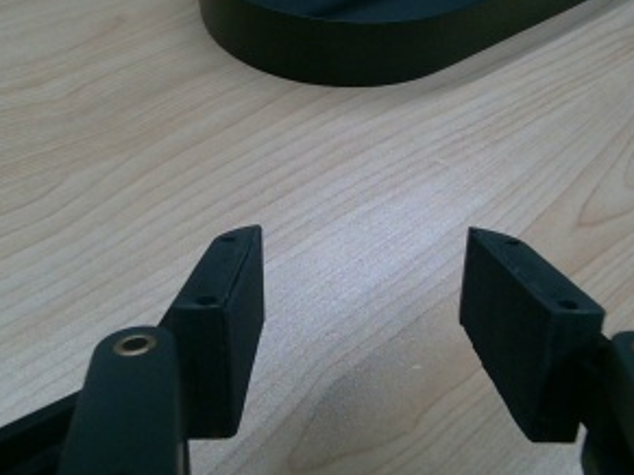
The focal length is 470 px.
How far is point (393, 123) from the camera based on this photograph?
0.198 m

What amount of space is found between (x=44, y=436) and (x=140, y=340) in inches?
0.67

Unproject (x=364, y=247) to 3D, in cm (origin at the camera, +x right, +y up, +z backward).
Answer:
(1.6, -0.3, -16.0)

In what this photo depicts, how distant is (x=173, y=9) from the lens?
0.810 ft

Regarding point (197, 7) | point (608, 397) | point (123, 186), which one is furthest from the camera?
point (197, 7)

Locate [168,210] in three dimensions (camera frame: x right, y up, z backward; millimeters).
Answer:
(-53, 10, -168)

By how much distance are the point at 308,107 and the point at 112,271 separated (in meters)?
0.104

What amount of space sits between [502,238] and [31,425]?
0.084 meters

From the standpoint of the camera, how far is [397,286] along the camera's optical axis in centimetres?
15.1

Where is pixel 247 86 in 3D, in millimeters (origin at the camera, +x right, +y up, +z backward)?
(-31, 67, -210)

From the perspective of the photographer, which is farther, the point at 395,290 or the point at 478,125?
the point at 478,125

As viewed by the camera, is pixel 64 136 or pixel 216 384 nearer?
pixel 216 384

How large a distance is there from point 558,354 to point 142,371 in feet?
0.198

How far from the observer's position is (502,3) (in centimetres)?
21.5

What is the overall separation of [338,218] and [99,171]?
0.303ft

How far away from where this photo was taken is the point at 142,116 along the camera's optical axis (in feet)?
0.646

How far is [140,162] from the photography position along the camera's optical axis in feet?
0.594

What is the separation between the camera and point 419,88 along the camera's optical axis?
21.2 centimetres

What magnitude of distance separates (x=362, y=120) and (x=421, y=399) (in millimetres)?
116

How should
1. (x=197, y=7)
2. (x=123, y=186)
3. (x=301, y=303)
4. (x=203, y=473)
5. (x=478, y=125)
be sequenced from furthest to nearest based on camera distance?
1. (x=197, y=7)
2. (x=478, y=125)
3. (x=123, y=186)
4. (x=301, y=303)
5. (x=203, y=473)

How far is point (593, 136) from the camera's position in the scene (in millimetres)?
195

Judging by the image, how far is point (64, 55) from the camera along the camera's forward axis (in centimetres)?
22.1

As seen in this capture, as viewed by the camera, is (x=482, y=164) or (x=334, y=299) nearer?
(x=334, y=299)
